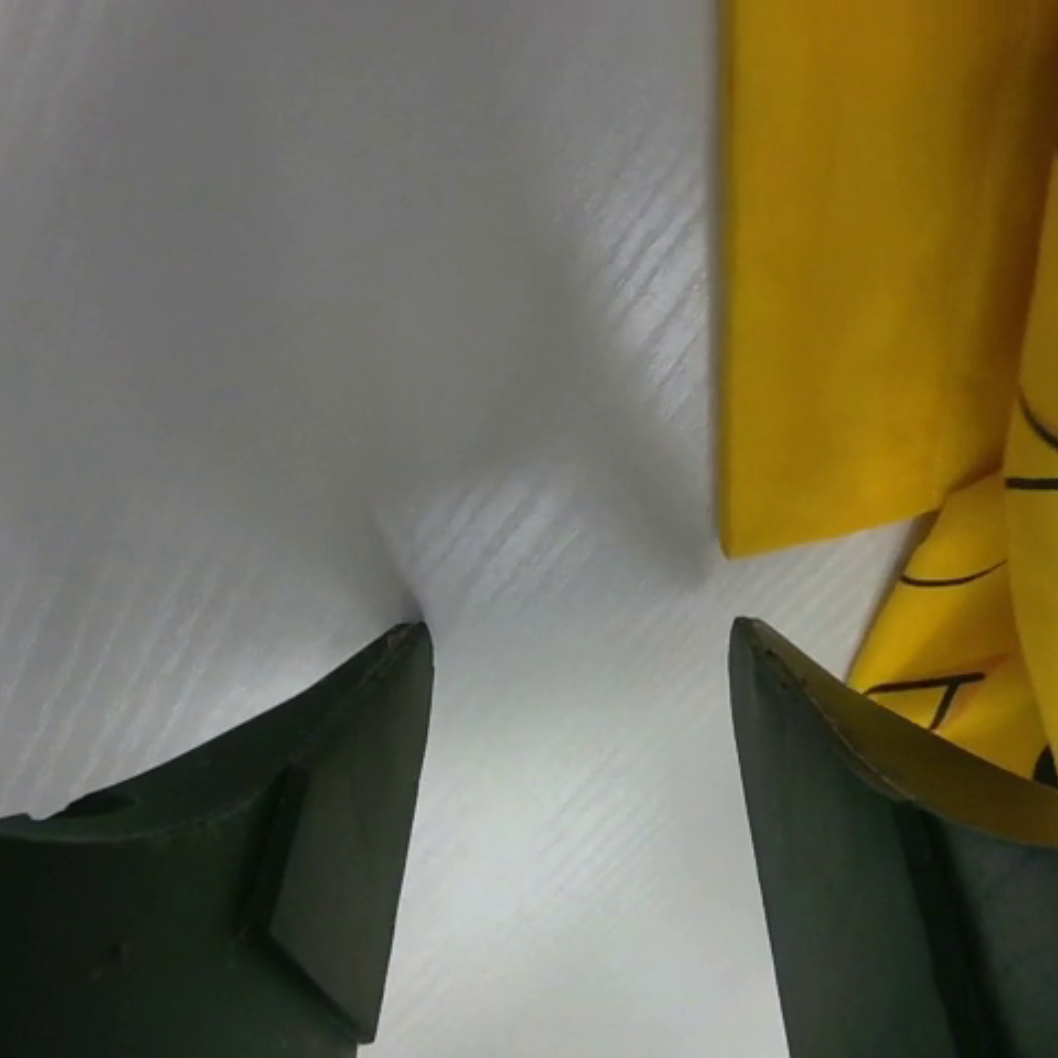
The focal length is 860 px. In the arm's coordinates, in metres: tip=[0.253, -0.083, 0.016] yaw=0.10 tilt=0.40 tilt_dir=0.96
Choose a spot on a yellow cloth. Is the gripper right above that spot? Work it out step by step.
Yellow cloth: pixel (992, 241)
Going straight down, the gripper lands at: (573, 633)
Gap right in the image ≈ 0.062 m
Gap up in the image ≈ 0.064 m
Image right, in the arm's axes = (cos(yaw), sin(yaw)) = (cos(0.10), sin(0.10)) = (0.995, 0.100)
Image up, in the arm's axes = (-sin(yaw), cos(yaw)) = (-0.100, 0.995)
Move = gap right × image right + gap up × image up = 0.062 × (0.995, 0.100) + 0.064 × (-0.100, 0.995) = (0.055, 0.070) m
New position = tip + move = (0.253, -0.083) + (0.055, 0.070) = (0.308, -0.013) m
Distance to move = √(0.055² + 0.070²) = 0.089 m
Lined up (within 0.02 m)? 0.089 ≥ 0.02, so no
